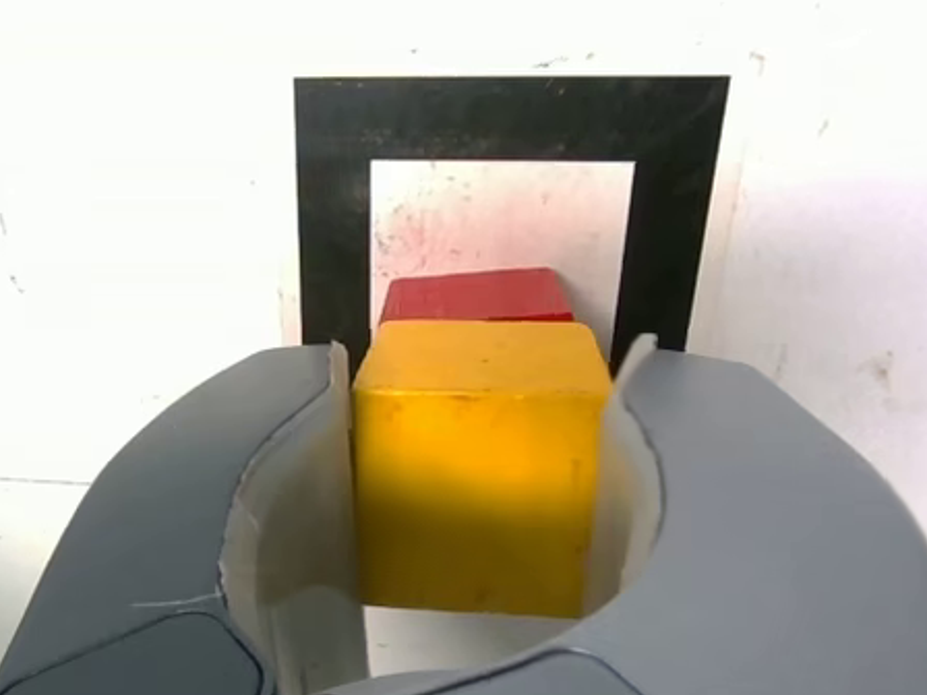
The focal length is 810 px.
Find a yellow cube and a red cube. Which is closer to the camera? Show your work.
Yellow cube: at (479, 470), depth ≈ 11.9 cm
Red cube: at (474, 298), depth ≈ 18.3 cm
Compare the depths: 11.9 < 18.3
Closer: yellow cube
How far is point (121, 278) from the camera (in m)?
0.21
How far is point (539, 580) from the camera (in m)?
0.12
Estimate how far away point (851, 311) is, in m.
0.19
